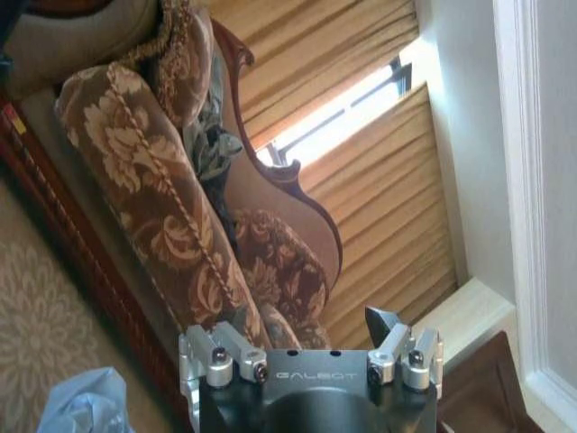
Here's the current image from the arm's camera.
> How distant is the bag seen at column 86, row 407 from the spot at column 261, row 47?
2.10 m
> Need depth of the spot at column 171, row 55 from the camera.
0.86 m
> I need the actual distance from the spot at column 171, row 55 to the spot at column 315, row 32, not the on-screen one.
1.70 m
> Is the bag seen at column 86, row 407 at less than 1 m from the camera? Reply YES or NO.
YES
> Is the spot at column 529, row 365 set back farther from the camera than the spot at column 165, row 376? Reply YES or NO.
YES
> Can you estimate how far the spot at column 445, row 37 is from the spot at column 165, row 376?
2.61 m
